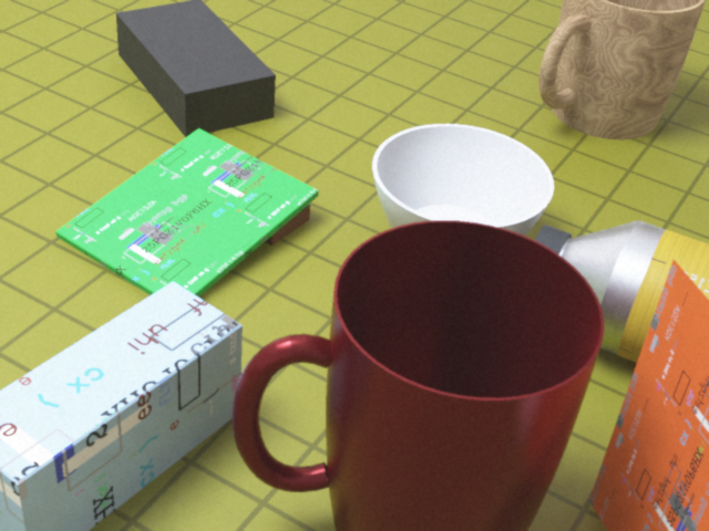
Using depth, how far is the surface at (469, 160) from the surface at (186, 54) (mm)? 192 mm
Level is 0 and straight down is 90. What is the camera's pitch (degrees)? 39°
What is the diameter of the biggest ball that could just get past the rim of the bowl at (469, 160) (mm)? 89 mm
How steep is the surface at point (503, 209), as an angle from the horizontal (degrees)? 63°
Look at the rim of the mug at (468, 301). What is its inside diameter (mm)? 89 mm
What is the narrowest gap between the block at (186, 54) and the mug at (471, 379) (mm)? 255 mm
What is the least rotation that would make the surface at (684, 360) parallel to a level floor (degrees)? 90°
